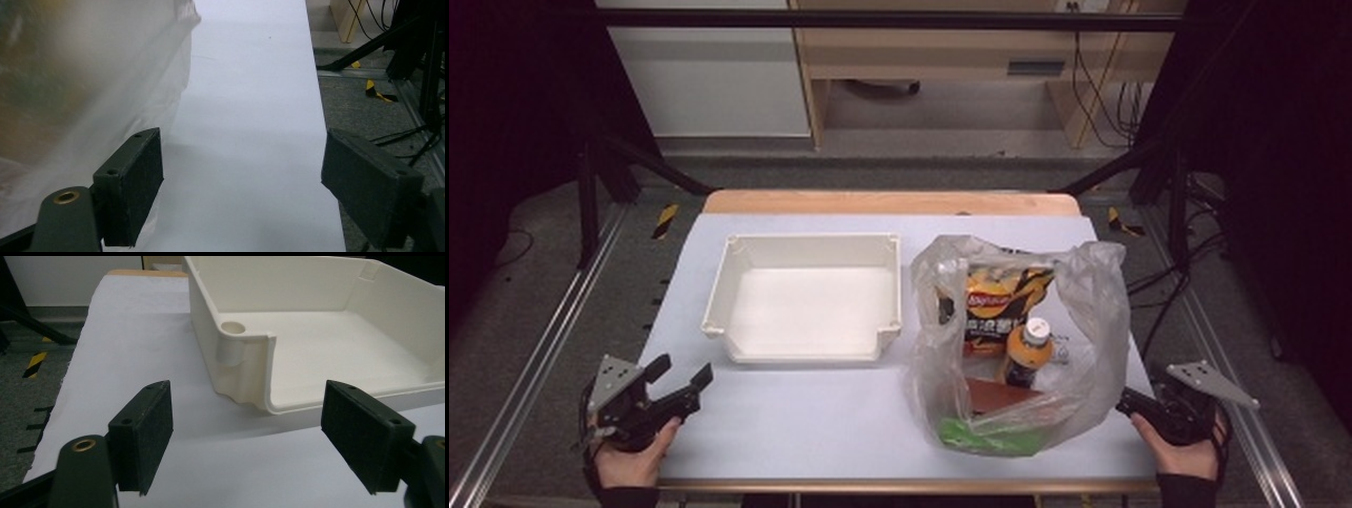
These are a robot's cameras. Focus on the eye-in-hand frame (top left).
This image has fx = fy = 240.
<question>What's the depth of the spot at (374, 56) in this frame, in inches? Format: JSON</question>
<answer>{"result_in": 53}</answer>
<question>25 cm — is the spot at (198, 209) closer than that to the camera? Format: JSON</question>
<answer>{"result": true}</answer>
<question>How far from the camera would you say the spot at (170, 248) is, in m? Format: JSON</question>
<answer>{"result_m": 0.13}</answer>
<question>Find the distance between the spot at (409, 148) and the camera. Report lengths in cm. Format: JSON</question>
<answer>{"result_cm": 97}</answer>
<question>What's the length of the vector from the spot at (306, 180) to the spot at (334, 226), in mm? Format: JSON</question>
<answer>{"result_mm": 31}</answer>
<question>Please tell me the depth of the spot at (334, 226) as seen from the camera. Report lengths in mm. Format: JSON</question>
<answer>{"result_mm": 135}</answer>
